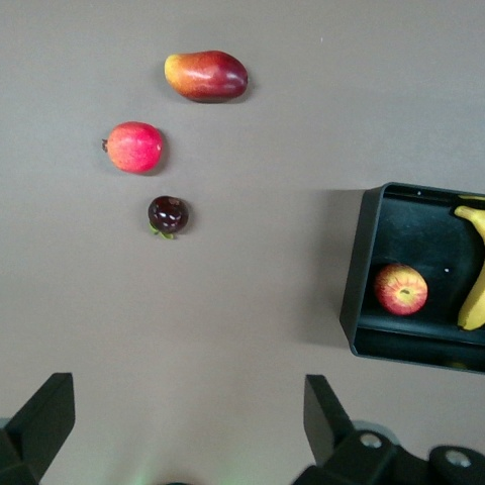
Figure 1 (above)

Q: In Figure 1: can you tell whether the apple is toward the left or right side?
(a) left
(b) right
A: b
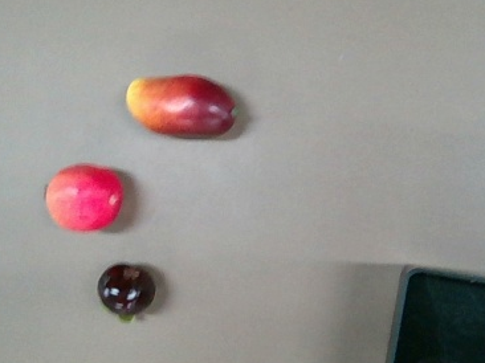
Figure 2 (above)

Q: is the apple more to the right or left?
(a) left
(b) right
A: a
